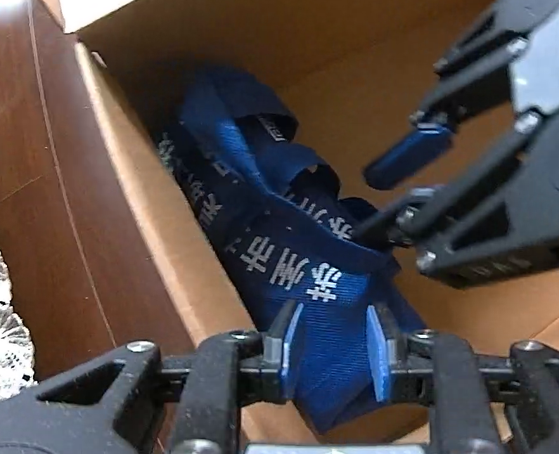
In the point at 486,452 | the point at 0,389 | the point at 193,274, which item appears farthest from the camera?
the point at 0,389

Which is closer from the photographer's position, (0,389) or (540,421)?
(540,421)

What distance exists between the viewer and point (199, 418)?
74 millimetres

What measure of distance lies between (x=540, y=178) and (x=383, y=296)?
0.12 m

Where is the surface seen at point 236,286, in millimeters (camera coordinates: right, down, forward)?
(-23, 30, 243)

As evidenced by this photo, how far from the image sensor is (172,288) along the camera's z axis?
160 millimetres

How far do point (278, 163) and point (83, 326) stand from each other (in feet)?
1.06

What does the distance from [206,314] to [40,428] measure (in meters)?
0.10

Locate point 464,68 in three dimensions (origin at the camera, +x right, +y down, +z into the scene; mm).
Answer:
(82, -72, 194)

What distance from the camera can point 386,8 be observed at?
11.41 inches

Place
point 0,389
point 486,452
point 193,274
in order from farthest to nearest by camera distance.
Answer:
point 0,389 > point 193,274 > point 486,452

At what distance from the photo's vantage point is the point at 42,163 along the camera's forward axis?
52.1cm

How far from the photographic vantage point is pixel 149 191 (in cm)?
18.2

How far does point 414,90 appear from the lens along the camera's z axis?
0.31m

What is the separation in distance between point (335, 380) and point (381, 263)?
0.06 meters

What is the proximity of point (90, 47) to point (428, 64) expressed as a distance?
0.23 m

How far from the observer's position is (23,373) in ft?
0.90

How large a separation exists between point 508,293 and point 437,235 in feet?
0.42

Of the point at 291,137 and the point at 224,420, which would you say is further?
the point at 291,137

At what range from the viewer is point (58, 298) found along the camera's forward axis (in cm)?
46.6

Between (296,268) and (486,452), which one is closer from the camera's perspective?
(486,452)

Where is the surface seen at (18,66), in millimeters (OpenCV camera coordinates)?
(-383, -223, 580)

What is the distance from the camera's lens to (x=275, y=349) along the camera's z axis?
0.357 ft
